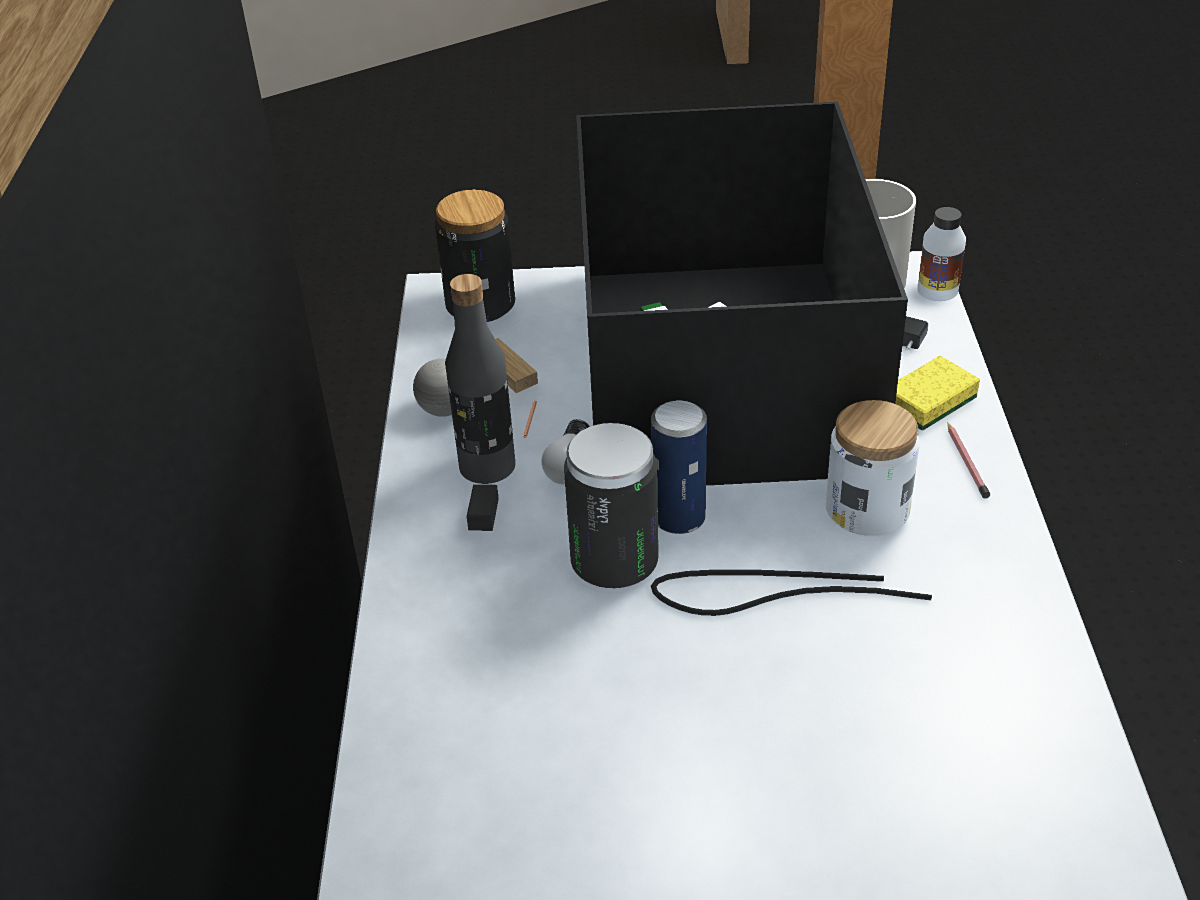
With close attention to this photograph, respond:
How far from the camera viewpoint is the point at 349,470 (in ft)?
9.386

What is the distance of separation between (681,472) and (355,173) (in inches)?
102.59

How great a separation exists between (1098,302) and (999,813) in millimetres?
2264

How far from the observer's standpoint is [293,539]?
5.669 ft

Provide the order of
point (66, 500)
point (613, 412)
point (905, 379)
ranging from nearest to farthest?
point (66, 500) < point (613, 412) < point (905, 379)

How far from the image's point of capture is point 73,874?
3.273ft

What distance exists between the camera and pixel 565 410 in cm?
158.9

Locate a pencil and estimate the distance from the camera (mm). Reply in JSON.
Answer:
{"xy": [968, 462], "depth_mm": 1485}

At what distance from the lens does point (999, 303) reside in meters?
3.211

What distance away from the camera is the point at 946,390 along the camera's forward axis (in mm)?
1548

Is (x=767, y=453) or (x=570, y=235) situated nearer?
(x=767, y=453)

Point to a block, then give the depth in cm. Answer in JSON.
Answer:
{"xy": [482, 507], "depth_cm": 144.1}

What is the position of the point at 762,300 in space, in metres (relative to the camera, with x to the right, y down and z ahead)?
(0.195, -0.180, 1.730)

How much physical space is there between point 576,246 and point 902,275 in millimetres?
1809

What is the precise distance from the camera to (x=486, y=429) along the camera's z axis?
4.771ft

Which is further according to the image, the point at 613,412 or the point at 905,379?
the point at 905,379

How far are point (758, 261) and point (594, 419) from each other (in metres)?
0.457

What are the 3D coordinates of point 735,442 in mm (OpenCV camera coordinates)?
(137, -8, 1449)

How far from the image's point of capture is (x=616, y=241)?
1.753 m
